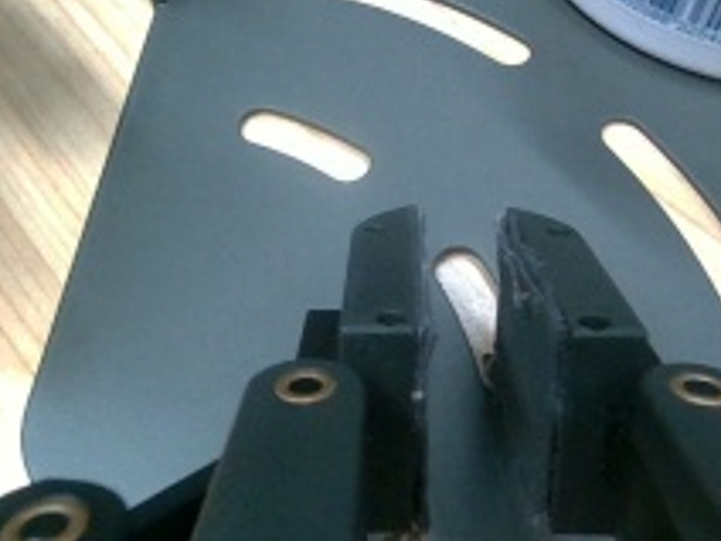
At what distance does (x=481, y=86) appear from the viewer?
136 millimetres

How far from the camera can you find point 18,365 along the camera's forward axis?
116 mm

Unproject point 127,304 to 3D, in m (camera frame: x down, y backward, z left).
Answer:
(0.005, -0.119, 0.037)

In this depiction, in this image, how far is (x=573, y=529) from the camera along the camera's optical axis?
7.7cm

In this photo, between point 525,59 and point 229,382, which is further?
point 525,59

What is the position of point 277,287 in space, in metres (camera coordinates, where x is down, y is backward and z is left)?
(0.003, -0.118, 0.013)

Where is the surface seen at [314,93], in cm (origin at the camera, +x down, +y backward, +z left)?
(-3.3, -13.7, 0.8)

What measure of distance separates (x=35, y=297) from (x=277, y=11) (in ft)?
0.24

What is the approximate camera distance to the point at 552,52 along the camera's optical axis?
139mm

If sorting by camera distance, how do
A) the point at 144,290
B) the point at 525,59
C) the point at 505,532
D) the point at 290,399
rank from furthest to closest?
1. the point at 525,59
2. the point at 144,290
3. the point at 505,532
4. the point at 290,399

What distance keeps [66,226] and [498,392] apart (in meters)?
0.08

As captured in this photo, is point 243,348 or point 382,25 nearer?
point 243,348

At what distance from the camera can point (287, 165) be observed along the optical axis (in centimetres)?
13.0

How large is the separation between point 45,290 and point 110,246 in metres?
0.01

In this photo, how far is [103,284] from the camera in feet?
0.40

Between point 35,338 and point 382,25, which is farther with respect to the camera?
point 382,25

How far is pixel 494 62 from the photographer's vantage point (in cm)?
13.9

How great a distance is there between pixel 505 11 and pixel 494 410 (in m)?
0.08

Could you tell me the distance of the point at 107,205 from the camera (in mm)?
128

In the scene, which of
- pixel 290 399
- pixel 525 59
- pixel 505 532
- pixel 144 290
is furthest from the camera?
pixel 525 59

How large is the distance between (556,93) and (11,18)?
11.1cm

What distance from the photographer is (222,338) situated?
11.5 cm

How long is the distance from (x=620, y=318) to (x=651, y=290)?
47 millimetres
